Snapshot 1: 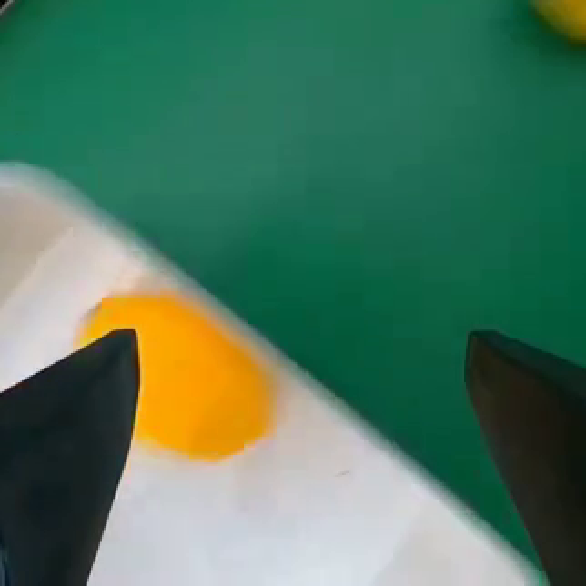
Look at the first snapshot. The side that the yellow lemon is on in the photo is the left.
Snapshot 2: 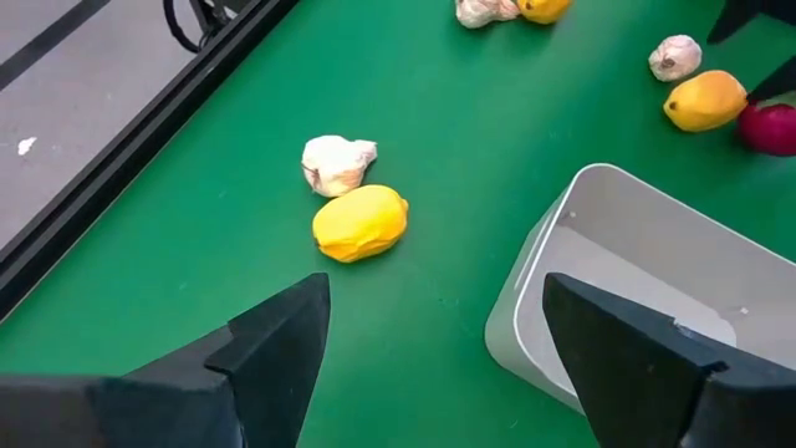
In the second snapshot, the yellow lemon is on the right.
